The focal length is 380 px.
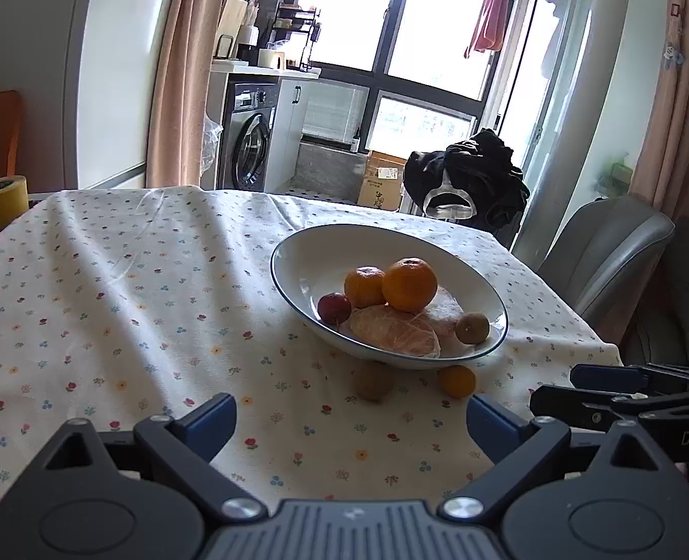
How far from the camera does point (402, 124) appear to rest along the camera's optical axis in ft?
8.846

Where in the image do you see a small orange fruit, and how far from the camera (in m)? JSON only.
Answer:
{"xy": [456, 381], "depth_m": 0.256}

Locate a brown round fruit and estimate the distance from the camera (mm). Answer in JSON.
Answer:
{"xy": [472, 328], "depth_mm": 279}

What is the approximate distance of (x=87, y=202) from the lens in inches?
16.32

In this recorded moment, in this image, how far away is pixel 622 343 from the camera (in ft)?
3.683

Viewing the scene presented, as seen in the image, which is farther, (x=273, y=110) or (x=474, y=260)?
(x=273, y=110)

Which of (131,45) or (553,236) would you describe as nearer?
(131,45)

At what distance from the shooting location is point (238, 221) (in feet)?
1.426

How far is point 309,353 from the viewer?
0.270 meters

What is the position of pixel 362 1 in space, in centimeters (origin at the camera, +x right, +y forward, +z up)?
(12.3, 228.1, 210.5)

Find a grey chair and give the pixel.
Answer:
[606, 252]

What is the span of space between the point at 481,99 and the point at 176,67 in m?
2.191

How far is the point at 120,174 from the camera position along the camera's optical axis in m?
0.951

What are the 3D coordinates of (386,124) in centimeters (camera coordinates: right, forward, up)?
(31.2, 271.9, 119.2)

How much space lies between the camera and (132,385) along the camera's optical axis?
0.202 metres

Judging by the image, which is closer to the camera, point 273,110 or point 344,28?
point 273,110

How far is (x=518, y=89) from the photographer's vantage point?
5.954 feet

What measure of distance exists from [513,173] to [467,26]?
68.04 inches

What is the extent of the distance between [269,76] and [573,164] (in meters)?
1.511

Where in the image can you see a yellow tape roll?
(2, 194)

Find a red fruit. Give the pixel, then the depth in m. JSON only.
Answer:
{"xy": [334, 308], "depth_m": 0.288}

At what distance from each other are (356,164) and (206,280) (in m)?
2.559

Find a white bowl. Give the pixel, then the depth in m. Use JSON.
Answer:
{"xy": [305, 260], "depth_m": 0.340}
